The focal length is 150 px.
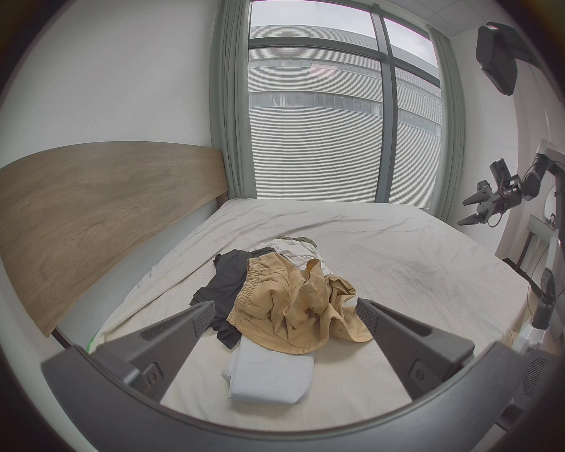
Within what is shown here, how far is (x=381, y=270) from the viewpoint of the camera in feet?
1.62

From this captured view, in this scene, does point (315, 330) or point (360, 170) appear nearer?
point (315, 330)

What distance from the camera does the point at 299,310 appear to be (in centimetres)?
28.0

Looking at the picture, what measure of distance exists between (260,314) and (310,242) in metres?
0.40

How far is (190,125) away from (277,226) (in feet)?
3.04

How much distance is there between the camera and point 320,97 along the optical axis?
3.832 ft

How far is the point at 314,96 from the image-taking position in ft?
3.83

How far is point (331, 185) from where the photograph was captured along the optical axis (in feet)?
4.93

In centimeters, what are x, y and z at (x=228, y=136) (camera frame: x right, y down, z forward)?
(-46.3, -76.7, 115.9)

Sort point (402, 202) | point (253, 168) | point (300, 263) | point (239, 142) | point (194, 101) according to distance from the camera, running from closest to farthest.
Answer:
point (300, 263) < point (194, 101) < point (239, 142) < point (253, 168) < point (402, 202)

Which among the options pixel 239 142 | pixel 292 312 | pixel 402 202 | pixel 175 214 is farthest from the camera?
pixel 402 202

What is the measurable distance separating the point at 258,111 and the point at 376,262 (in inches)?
60.64

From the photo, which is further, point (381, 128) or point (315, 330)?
point (381, 128)

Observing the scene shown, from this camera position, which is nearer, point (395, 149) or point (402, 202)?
point (395, 149)

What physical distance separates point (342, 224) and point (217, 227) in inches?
28.41

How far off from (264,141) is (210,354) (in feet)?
5.06

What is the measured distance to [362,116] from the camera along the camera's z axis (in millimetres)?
1221

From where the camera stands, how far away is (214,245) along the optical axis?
0.65 metres

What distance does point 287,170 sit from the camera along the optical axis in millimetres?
1449

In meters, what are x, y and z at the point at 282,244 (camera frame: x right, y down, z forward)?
(0.004, 0.075, 0.618)

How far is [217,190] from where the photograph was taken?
1.17 metres

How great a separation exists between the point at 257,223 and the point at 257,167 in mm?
801

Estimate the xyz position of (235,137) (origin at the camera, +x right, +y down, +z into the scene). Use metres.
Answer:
(-0.401, -0.763, 1.168)
